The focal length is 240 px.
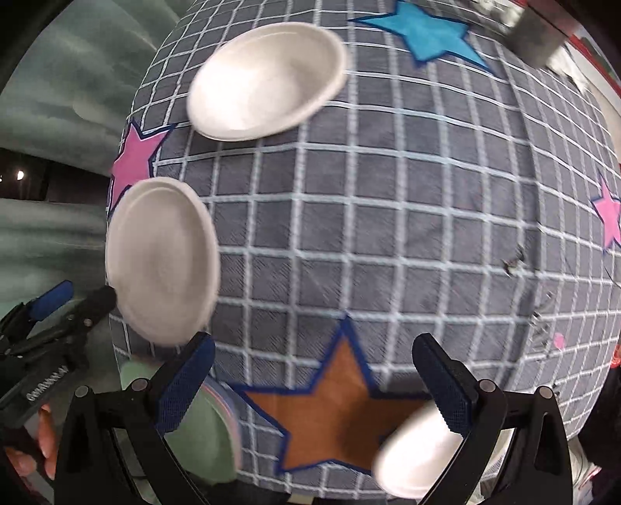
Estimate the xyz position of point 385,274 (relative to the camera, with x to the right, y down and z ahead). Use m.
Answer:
(0.055, 0.008, 0.171)

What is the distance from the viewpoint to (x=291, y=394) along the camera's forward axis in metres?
0.188

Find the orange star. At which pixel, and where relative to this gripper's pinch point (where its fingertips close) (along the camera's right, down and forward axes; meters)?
(333, 407), offset (0.018, 0.091, 0.054)

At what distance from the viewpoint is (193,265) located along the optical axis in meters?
0.187

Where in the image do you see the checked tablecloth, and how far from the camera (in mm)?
(388,217), 168 mm

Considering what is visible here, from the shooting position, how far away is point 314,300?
17.9 cm

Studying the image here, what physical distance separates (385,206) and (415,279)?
5.9cm

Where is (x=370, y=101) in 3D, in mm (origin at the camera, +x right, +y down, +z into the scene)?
(49, -135, 162)

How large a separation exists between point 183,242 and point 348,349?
0.547 ft

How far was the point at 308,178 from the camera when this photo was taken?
17.3 cm

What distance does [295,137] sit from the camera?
0.566 feet

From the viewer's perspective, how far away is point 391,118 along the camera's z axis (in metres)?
0.161

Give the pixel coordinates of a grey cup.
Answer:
[539, 35]

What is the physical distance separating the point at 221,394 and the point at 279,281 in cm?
11.6

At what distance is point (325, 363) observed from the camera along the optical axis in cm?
18.2

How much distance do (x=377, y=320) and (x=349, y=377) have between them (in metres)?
0.055

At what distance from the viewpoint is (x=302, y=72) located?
163 mm
